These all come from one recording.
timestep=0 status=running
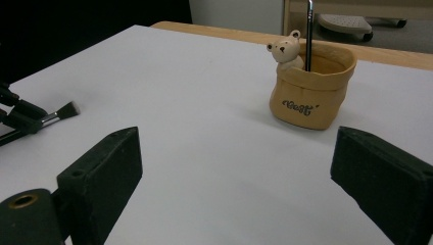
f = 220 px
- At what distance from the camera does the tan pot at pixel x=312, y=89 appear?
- Looks like 8.8 inches.
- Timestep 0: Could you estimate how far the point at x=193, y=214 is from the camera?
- 8.1 inches, roughly.
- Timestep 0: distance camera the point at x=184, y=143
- Estimated at 10.8 inches.
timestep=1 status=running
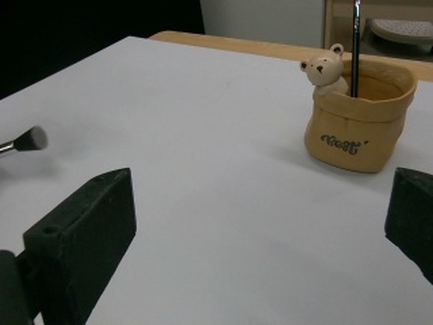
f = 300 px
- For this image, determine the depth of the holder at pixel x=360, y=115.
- Its depth is about 8.6 inches.
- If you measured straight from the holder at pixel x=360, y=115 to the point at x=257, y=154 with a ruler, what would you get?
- 4.4 inches
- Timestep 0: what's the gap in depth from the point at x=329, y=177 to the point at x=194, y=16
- 60.9 inches behind.
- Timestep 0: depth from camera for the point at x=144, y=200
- Looks like 8.8 inches.
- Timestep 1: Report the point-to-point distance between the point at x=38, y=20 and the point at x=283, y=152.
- About 49.2 inches apart.
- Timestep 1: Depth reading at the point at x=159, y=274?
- Approximately 8.8 inches.
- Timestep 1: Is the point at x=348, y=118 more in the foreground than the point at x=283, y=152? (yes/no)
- yes
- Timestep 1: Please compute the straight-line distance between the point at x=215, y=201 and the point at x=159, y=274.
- It comes to 3.1 inches.
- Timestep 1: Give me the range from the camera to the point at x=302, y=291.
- Roughly 7.6 inches.
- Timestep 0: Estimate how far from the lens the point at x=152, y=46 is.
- About 20.4 inches.
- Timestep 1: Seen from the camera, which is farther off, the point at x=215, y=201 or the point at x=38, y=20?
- The point at x=38, y=20 is further away.
